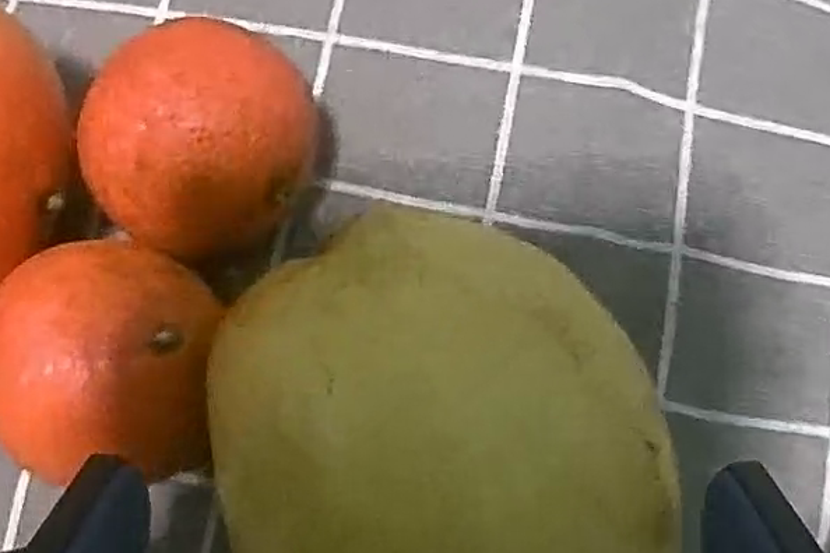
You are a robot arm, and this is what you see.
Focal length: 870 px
Between the small orange at (x=197, y=124) and the yellow-green fruit at (x=439, y=433), which one has the shorter length in reality?
=> The small orange
Does the small orange at (x=197, y=124) have to shift right or left so it's in the horizontal middle of the photo?
=> Right
Look at the yellow-green fruit at (x=439, y=433): is the small orange at (x=197, y=124) to its left or its right in the photo?
=> Left
Which direction in the image, down or up, should the yellow-green fruit at (x=439, y=433) be moved toward the small orange at (x=197, y=124)?
=> Up
